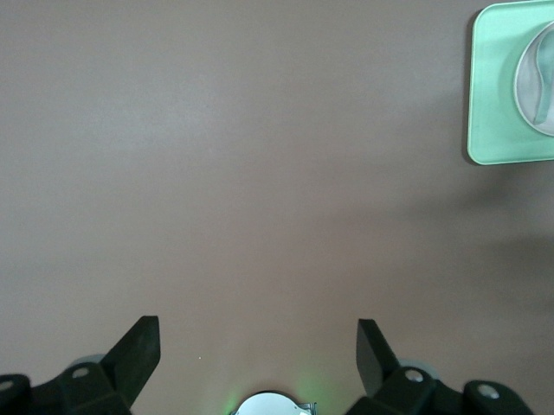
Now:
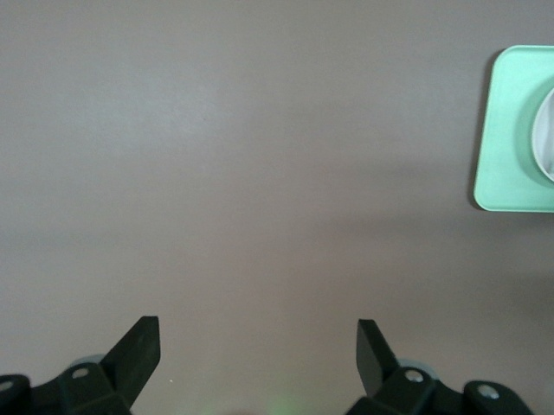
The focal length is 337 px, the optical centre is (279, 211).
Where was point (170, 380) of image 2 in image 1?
[199, 357]
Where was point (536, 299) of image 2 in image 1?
[537, 246]
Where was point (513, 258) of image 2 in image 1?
[512, 209]
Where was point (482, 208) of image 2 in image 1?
[477, 163]
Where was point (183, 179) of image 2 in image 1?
[193, 164]
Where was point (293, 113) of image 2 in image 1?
[289, 91]
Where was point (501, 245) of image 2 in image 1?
[499, 197]
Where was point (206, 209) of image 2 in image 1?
[217, 190]
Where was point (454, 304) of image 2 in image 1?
[460, 258]
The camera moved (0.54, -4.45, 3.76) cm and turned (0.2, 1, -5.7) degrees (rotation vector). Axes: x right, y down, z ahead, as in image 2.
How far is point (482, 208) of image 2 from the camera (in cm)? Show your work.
Match in image 1: (477, 163)
Lens distortion: small
Corrected for the turn = (477, 163) rotated by (-0.2, -1, 5.7) degrees = (473, 184)
Parallax in y = 184 − 208 = -24 px
Pixels from centre = 184 − 211 = -27 px
Depth = (focal length × move down − pixels from centre × move ahead) ÷ parallax = (337 × (-4.45) − (-27) × 3.76) ÷ (-24) = (-1499.65 − (-101.52)) ÷ (-24) = -1398.13 ÷ (-24) = 58.3 cm
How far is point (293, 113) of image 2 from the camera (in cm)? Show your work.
Match in image 1: (289, 91)
Lens distortion: small
Corrected for the turn = (289, 91) rotated by (-0.2, -1, 5.7) degrees = (295, 94)
Parallax in y = 94 − 113 = -19 px
Pixels from centre = 94 − 211 = -117 px
Depth = (focal length × move down − pixels from centre × move ahead) ÷ parallax = (337 × (-4.45) − (-117) × 3.76) ÷ (-19) = (-1499.65 − (-439.92)) ÷ (-19) = -1059.73 ÷ (-19) = 55.8 cm
